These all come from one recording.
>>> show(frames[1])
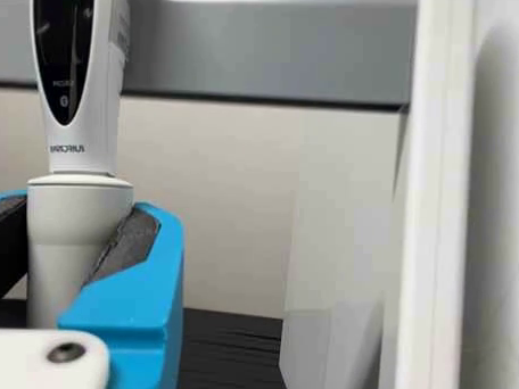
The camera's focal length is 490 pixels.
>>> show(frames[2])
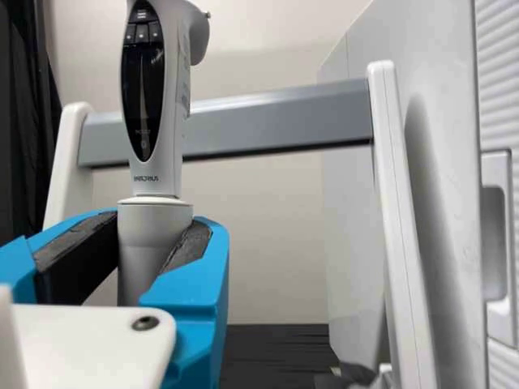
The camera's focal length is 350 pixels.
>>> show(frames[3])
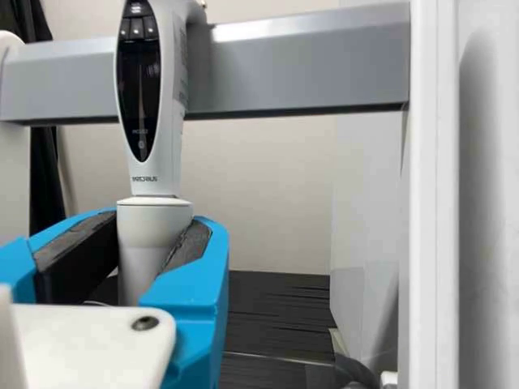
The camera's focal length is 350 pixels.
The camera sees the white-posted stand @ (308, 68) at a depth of 178 millimeters.
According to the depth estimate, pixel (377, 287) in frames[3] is 309 millimeters from the camera.
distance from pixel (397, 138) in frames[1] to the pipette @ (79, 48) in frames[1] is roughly 129 millimeters
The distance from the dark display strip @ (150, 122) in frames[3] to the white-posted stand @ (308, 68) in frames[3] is 90 millimeters.
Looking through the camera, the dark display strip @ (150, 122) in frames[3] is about 127 millimeters away.
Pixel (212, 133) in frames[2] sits 287 millimeters from the camera.
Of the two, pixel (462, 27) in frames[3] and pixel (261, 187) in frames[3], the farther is pixel (261, 187) in frames[3].
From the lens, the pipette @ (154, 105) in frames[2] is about 123 millimeters away.
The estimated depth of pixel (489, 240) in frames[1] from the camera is 209 millimeters.
